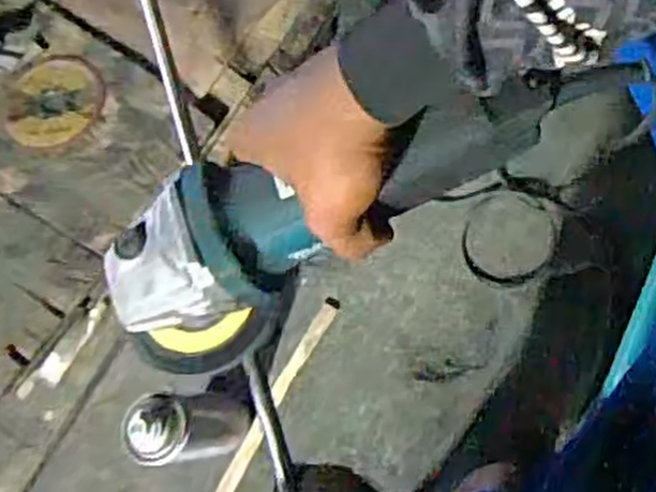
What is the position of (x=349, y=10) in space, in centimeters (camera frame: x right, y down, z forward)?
(1.6, -17.8, 59.6)

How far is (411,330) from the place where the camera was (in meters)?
0.92

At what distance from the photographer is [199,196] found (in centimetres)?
40.8

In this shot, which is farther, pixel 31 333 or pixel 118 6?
pixel 118 6

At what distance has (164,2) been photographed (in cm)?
61.5

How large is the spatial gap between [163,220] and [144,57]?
22.7 centimetres

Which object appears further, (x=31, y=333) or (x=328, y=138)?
(x=31, y=333)

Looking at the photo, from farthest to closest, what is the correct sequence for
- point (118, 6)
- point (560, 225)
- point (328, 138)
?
point (560, 225), point (118, 6), point (328, 138)

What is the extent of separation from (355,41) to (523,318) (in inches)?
16.98

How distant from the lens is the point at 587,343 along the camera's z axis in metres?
0.88

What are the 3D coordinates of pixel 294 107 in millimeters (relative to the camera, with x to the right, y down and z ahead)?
(-15, -66, 383)

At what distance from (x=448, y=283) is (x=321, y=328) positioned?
153 mm

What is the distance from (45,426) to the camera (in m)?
0.56

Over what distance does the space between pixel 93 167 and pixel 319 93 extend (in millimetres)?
266

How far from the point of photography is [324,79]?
14.63 inches

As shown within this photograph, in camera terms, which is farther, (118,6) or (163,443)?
(163,443)

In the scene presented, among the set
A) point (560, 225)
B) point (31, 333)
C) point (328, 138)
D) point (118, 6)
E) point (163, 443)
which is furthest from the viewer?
point (560, 225)

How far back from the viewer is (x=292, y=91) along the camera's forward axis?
39.0cm

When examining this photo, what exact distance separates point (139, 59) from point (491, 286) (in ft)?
1.56

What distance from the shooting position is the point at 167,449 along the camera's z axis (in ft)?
2.62

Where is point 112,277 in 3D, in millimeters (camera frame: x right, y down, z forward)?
(-109, 14, 449)

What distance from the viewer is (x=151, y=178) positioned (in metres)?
0.58

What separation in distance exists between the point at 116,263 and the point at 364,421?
54.7 cm
